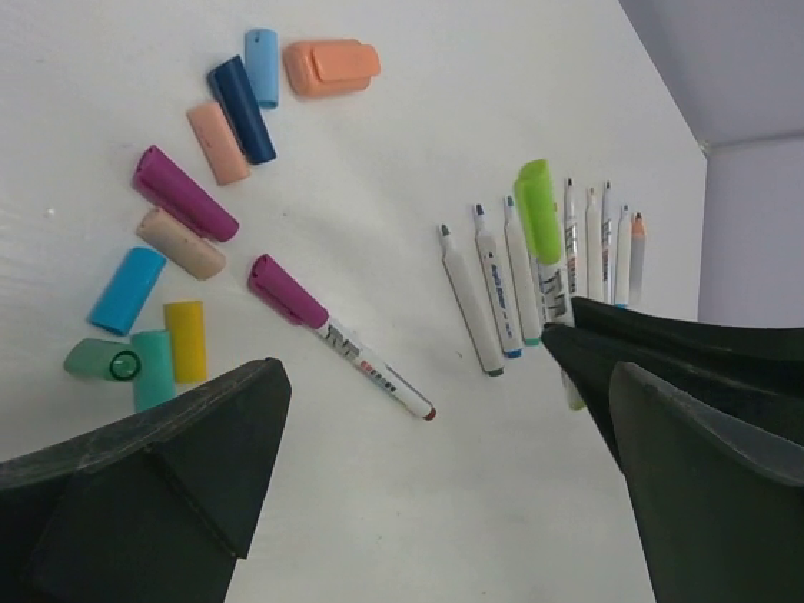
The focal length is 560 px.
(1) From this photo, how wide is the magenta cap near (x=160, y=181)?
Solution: 1.5 cm or so.
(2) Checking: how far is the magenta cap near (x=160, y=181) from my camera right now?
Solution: The depth is 19.7 cm.
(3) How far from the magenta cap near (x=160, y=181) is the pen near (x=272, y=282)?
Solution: Straight line: 5.8 cm.
